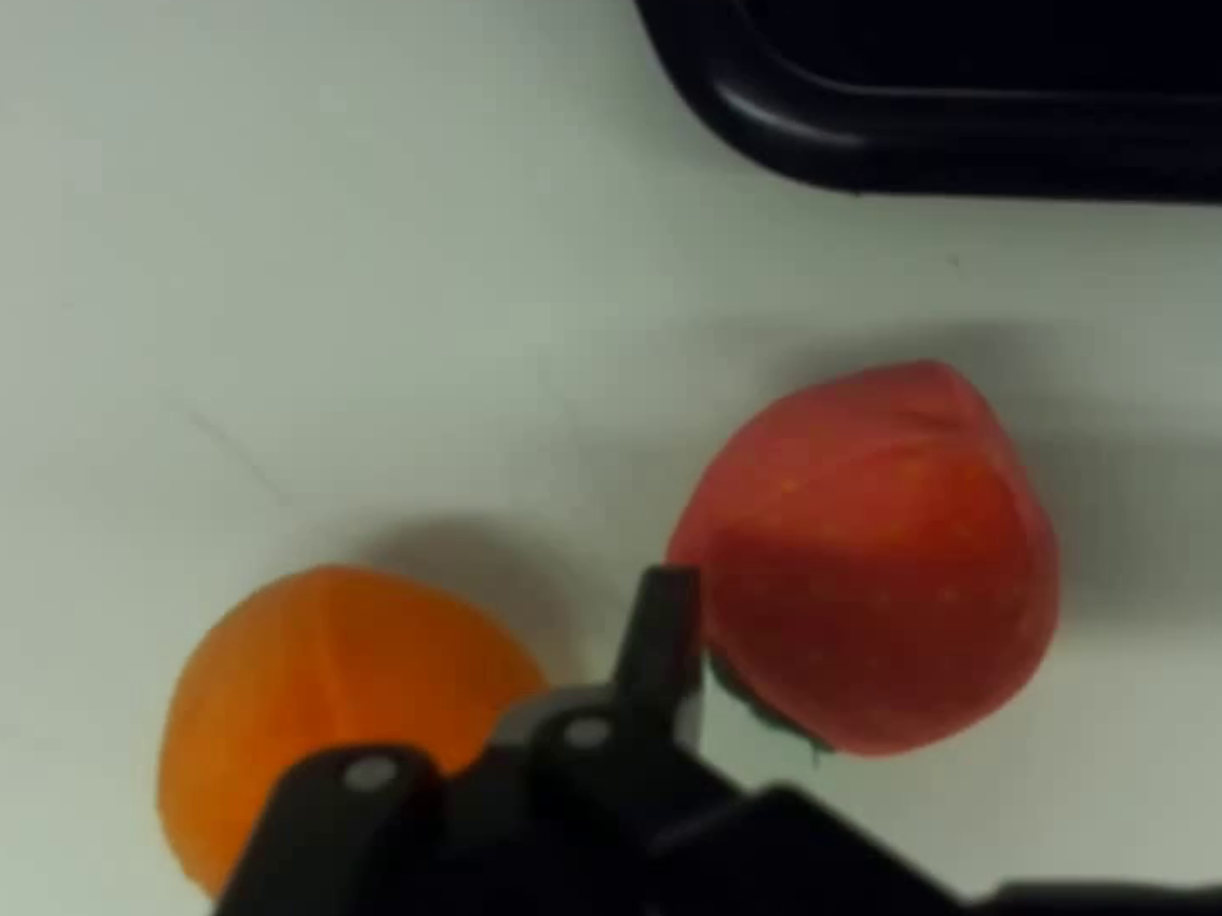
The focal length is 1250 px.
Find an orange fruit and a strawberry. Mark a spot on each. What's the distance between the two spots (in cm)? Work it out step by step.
Orange fruit: at (350, 690), depth ≈ 17.4 cm
Strawberry: at (884, 553), depth ≈ 15.9 cm
Gap across the image ≈ 7.6 cm
Depth gap = 17.4 − 15.9 = 1.5 cm
Total distance = √(gap across the image² + depth gap²) = √(7.6² + 1.5²) = 7.7 cm
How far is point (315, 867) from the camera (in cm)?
9.7
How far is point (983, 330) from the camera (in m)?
0.21
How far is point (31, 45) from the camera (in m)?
0.22
